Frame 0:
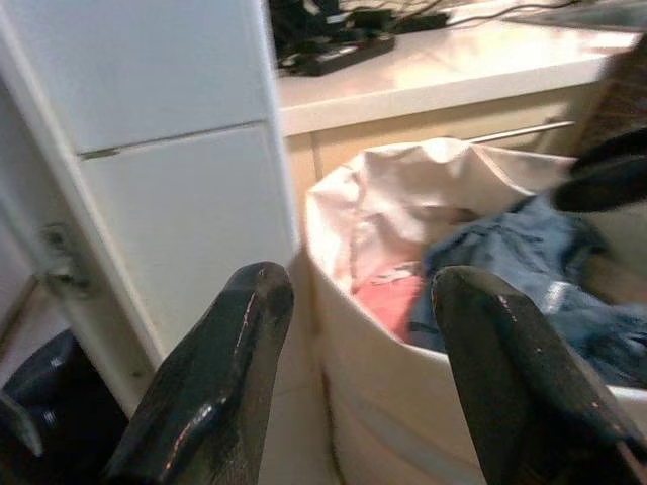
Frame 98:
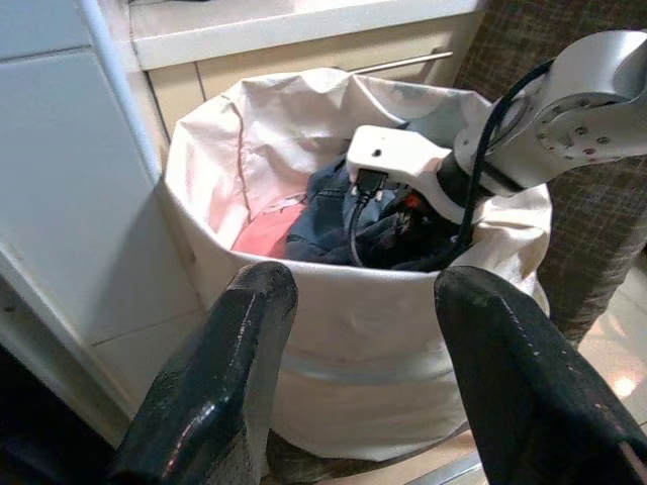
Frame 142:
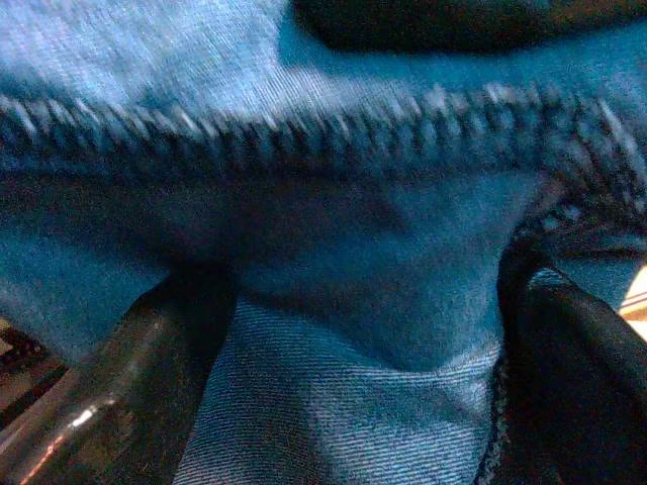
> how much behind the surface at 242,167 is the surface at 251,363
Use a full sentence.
The surface at 251,363 is farther from the camera than the surface at 242,167 by 3 cm.
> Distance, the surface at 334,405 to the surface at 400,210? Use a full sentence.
The actual distance between the surface at 334,405 and the surface at 400,210 is close to 5 cm.
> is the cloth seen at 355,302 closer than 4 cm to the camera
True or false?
False
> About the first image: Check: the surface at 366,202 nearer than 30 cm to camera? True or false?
False
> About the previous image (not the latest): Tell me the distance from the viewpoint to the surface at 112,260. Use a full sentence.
The camera sees the surface at 112,260 at a depth of 39 cm.
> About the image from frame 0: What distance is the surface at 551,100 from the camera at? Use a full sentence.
In camera coordinates, the surface at 551,100 has a depth of 61 cm.
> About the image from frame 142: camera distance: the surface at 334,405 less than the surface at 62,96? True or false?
False
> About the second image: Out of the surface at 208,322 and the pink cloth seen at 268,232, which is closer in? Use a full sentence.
Of the surface at 208,322 and the pink cloth seen at 268,232, nearest the camera position is the surface at 208,322.
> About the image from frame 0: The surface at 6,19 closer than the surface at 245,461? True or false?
False
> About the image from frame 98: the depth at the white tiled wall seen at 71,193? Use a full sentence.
Relative to the camera, the white tiled wall seen at 71,193 sits at a depth of 33 cm.
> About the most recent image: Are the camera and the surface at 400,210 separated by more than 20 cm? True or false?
False
